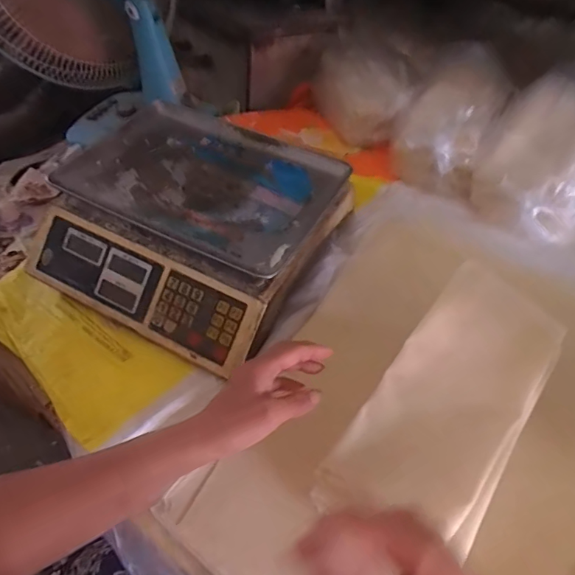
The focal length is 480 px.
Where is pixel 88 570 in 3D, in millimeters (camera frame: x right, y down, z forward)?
(-218, 309, 520)

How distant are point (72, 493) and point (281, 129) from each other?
2.150ft

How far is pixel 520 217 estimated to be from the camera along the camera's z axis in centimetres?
64.2

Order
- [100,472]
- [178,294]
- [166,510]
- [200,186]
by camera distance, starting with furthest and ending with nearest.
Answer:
1. [200,186]
2. [178,294]
3. [166,510]
4. [100,472]

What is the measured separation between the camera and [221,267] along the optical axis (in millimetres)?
549

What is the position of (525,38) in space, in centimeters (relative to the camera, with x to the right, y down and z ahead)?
(52.9, -55.2, 105.6)

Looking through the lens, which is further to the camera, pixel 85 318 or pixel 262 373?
pixel 85 318

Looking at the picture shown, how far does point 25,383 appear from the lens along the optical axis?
0.61 meters

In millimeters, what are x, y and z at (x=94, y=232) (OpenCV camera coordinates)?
(-241, -69, 595)

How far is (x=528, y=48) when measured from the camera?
102.9 centimetres

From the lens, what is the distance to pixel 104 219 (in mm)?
586

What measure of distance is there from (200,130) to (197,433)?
1.542 feet

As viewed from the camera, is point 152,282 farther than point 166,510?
Yes

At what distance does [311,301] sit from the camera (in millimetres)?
600

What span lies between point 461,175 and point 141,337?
0.51 metres

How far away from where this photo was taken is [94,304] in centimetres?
59.0

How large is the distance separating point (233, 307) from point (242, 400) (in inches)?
6.64

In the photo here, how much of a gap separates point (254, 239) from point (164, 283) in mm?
117

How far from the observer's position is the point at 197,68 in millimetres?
1004

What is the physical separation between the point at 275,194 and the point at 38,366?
35.4 centimetres

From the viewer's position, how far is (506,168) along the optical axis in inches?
27.10

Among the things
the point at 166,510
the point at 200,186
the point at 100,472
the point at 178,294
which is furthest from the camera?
the point at 200,186
